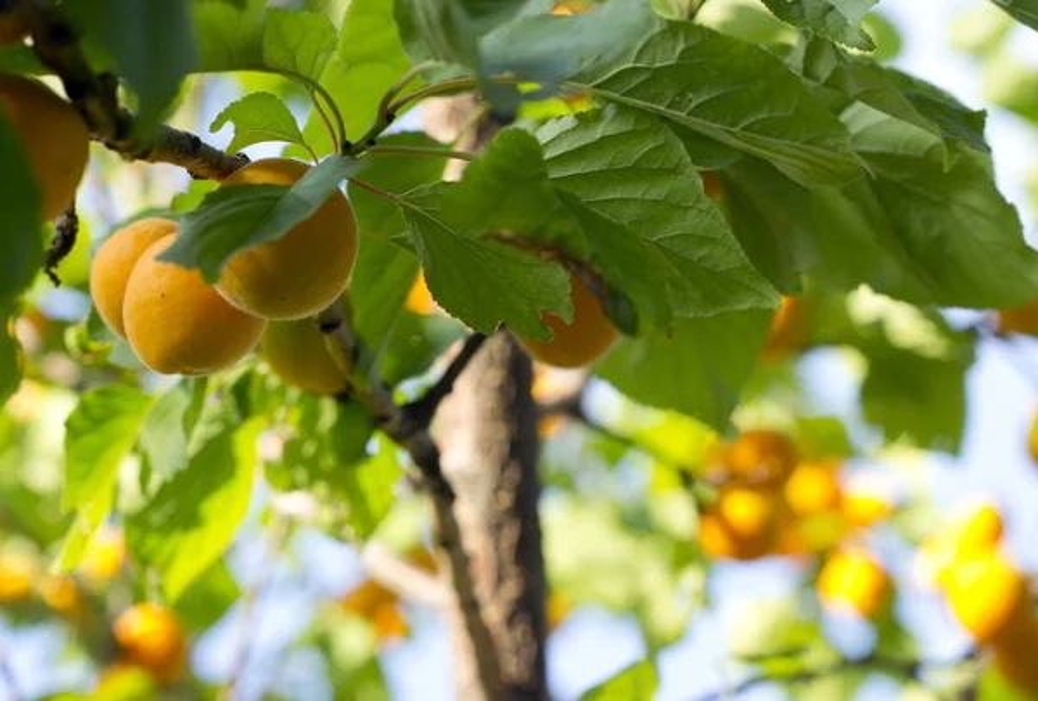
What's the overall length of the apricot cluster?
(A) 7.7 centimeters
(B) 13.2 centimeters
A
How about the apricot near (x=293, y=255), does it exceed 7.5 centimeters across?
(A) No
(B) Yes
A
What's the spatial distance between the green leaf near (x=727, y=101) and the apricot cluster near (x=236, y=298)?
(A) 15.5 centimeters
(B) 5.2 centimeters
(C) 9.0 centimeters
A
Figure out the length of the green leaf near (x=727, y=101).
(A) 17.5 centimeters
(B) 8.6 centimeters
B
